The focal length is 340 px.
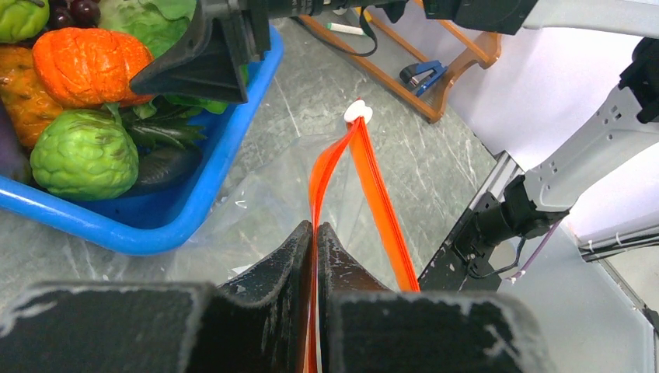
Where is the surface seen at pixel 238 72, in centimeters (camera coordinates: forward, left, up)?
(22.1, 6.0, 7.7)

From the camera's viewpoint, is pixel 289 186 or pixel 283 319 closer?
pixel 283 319

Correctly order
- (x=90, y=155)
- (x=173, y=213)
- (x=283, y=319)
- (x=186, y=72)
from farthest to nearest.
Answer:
(x=173, y=213) → (x=90, y=155) → (x=186, y=72) → (x=283, y=319)

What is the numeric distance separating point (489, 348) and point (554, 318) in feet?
2.459

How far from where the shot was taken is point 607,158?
1.273 ft

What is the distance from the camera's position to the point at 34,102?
10.30 inches

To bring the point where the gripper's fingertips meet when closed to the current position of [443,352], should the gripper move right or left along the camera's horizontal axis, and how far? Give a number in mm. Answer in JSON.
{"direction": "right", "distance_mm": 17}

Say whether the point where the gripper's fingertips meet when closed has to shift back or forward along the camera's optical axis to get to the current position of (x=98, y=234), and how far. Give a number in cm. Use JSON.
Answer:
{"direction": "forward", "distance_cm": 6.9}

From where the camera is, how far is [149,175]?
12.72 inches

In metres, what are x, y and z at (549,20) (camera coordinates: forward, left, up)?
(0.234, -0.156, 0.119)

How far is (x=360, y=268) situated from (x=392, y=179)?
1.619 ft

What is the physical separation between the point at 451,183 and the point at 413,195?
0.118m

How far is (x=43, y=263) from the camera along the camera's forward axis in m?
0.297

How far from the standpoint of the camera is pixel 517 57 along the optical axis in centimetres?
70.5

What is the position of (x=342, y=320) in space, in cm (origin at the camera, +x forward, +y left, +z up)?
(3.3, -0.1, -1.3)

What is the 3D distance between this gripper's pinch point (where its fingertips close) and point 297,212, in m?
0.304

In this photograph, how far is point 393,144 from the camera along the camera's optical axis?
0.618m

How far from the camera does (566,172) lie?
0.434 metres

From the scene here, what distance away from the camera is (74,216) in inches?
8.45

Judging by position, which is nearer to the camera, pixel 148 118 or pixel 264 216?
pixel 148 118

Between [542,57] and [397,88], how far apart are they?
0.307 meters

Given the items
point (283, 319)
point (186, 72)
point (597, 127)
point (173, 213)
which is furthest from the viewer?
point (597, 127)

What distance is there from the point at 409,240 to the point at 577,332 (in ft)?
1.349

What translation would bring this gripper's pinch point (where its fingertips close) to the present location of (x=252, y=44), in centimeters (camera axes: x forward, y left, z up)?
(7.5, 4.5, 11.4)

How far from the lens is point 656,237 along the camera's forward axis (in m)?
0.672

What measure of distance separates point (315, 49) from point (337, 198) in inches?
12.32
